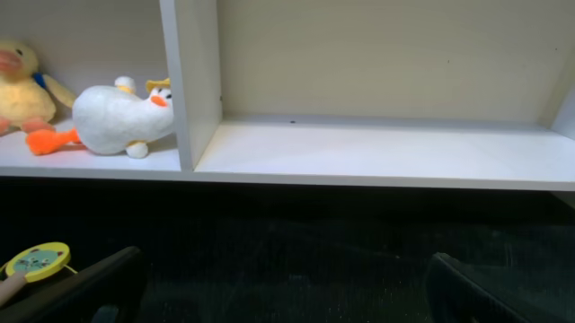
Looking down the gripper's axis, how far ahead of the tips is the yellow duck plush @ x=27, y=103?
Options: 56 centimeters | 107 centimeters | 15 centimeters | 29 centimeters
29 centimeters
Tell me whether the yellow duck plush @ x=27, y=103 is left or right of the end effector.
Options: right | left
left
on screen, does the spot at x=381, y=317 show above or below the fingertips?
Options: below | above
below
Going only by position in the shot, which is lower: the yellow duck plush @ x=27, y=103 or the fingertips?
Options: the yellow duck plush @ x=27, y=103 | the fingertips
the fingertips
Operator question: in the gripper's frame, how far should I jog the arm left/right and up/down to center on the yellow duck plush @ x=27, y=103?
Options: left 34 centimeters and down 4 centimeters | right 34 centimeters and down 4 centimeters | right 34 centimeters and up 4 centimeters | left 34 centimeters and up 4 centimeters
left 34 centimeters and down 4 centimeters
